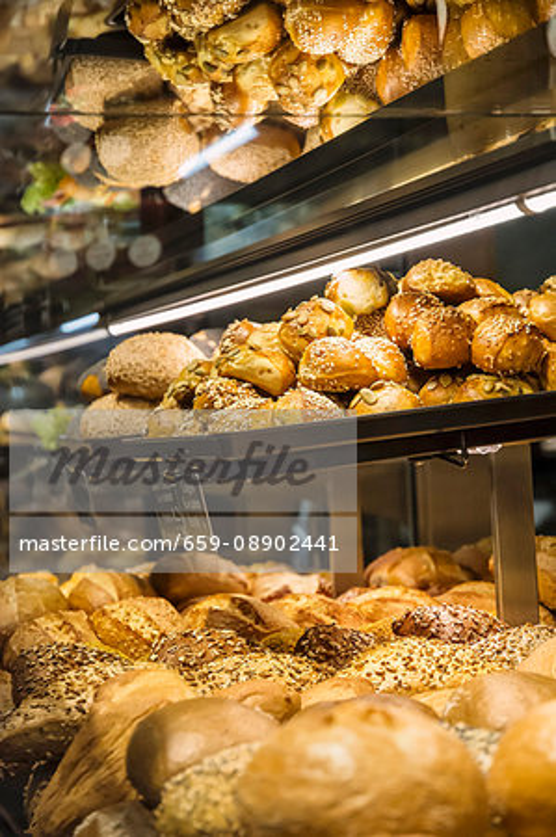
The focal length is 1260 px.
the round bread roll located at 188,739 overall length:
0.3 ft
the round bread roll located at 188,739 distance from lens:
2.9 ft
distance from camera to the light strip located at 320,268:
4.8 ft
